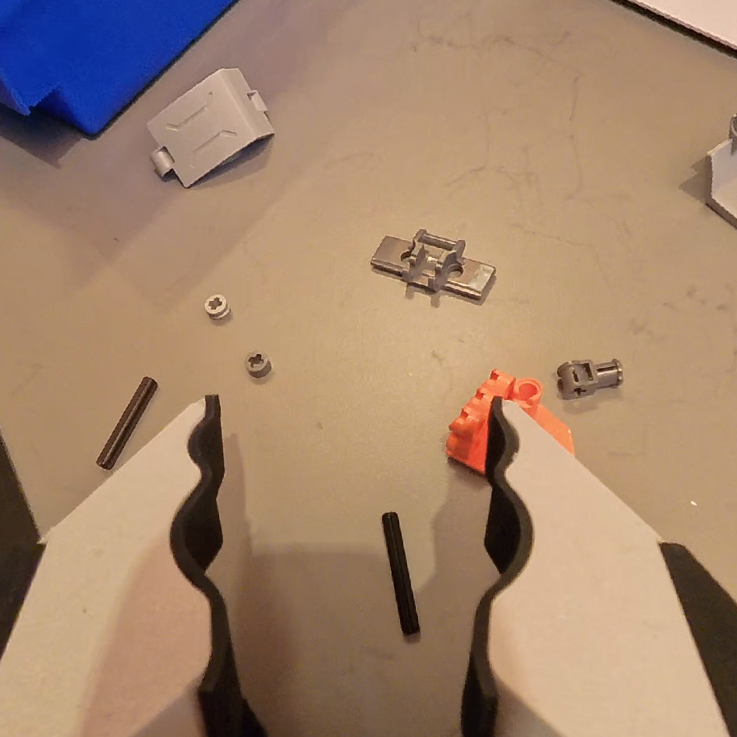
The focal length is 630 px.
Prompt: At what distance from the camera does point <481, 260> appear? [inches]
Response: Estimated at 8.0 in.

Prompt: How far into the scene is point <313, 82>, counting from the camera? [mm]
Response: Approximately 261 mm.

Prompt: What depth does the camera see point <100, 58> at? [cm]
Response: About 25.2 cm from the camera.

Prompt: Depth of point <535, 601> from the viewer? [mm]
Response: Looks like 78 mm.

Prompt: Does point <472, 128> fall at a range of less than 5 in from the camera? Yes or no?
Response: No

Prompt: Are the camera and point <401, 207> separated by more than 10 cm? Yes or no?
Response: Yes

